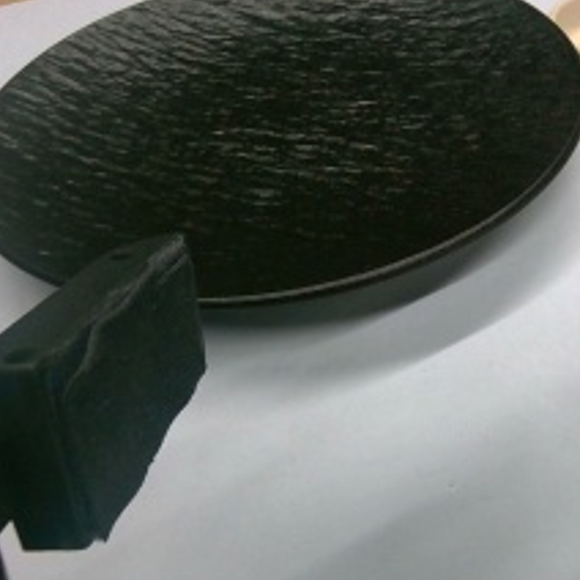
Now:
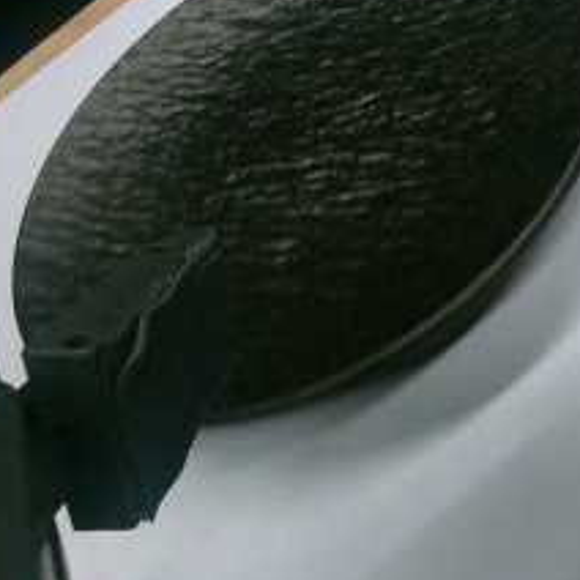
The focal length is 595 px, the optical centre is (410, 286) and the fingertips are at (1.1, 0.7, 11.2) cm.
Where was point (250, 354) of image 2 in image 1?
[224, 262]
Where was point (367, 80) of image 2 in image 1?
[365, 91]
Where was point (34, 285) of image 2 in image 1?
out of view
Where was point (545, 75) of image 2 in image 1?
[525, 118]
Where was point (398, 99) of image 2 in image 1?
[391, 110]
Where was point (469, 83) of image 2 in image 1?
[457, 112]
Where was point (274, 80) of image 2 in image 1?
[276, 70]
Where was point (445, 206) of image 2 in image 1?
[427, 190]
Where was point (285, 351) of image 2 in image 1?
[263, 265]
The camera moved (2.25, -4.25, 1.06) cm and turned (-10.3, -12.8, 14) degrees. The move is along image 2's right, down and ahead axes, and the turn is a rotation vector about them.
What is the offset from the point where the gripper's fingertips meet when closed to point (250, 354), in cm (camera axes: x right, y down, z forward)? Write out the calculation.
In image 1: (224, 262)
Lens distortion: small
Without the rotation = (224, 262) rotated by (10.3, 12.8, -14) degrees = (347, 186)
Shift in y = 186 − 354 = -168 px
Pixels from centre = 186 − 286 = -100 px
Depth = (focal length × move down − pixels from centre × move ahead) / shift = (595 × (-4.25) − (-100) × 1.06) / (-168) = (-2528.75 − (-106)) / (-168) = -2422.75 / (-168) = 14.4 cm
Right of the camera = (x − centre x) × depth / focal length = (250 − 410) × 14.4 / 595 = -3.9 cm
Down from the camera = (y − centre y) × depth / focal length = (354 − 286) × 14.4 / 595 = 1.6 cm
Offset = (right, down, depth) − fingertips = (-3.9, 1.6, 14.4) − (1.1, 0.7, 11.2) = (-5.0, 0.9, 3.2) cm
Between the fingers? no
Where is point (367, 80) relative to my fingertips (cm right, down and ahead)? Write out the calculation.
In image 1: (365, 91)
Lens distortion: small
Without the rotation = (365, 91) rotated by (10.3, 12.8, -14) degrees = (436, -34)
Shift in y = -34 − 80 = -114 px
Pixels from centre = -34 − 286 = -320 px
Depth = (focal length × move down − pixels from centre × move ahead) / shift = (595 × (-4.25) − (-320) × 1.06) / (-114) = (-2528.75 − (-339.2)) / (-114) = -2189.55 / (-114) = 19.2 cm
Right of the camera = (x − centre x) × depth / focal length = (367 − 410) × 19.2 / 595 = -1.4 cm
Down from the camera = (y − centre y) × depth / focal length = (80 − 286) × 19.2 / 595 = -6.6 cm
Offset = (right, down, depth) − fingertips = (-1.4, -6.6, 19.2) − (1.1, 0.7, 11.2) = (-2.5, -7.3, 8.0) cm
Between the fingers? no
